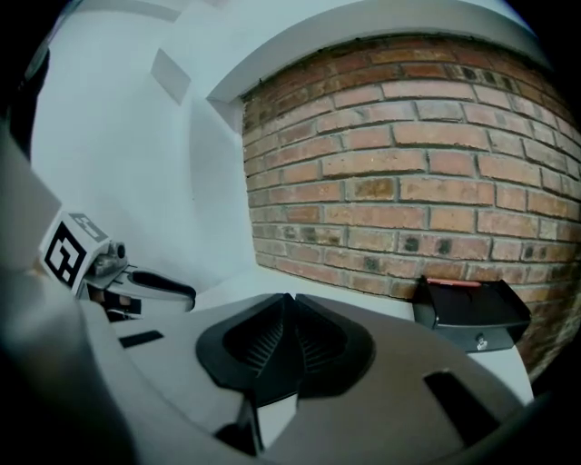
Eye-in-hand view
### Depth of the spot at (194, 185) minus depth of the spot at (324, 129)? Use a full sentence.
Along the optical axis, the spot at (194, 185) is offset behind the spot at (324, 129) by 7.0 centimeters.

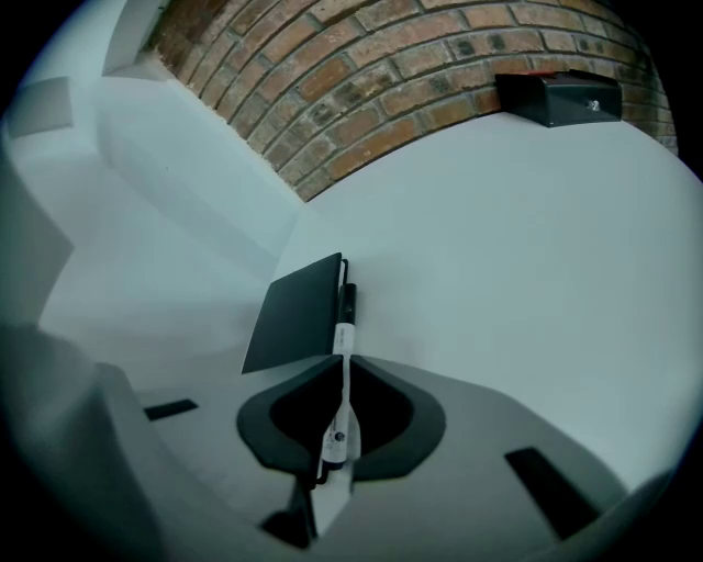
### Depth of the spot at (197, 258) minus depth of the spot at (423, 254)? Use a full sentence.
Along the optical axis, the spot at (197, 258) is offset behind the spot at (423, 254) by 8.5 centimeters.

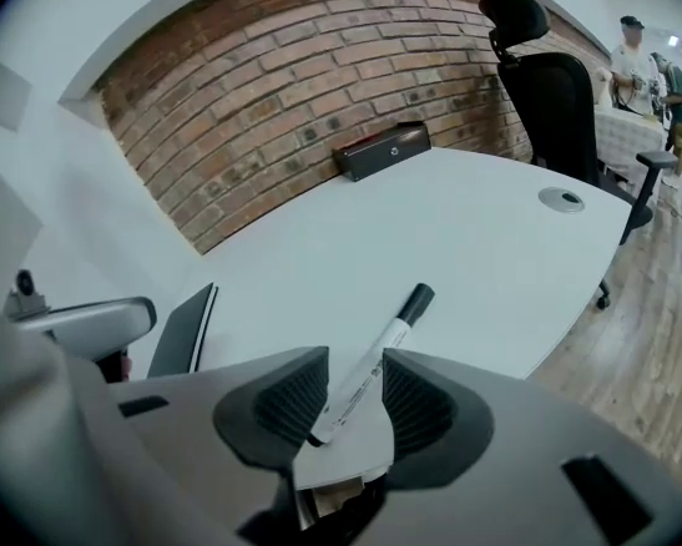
### Depth of the spot at (273, 131) minus depth of the spot at (297, 332)? Use a full sentence.
Along the optical axis, the spot at (273, 131) is offset behind the spot at (297, 332) by 23.2 centimeters.

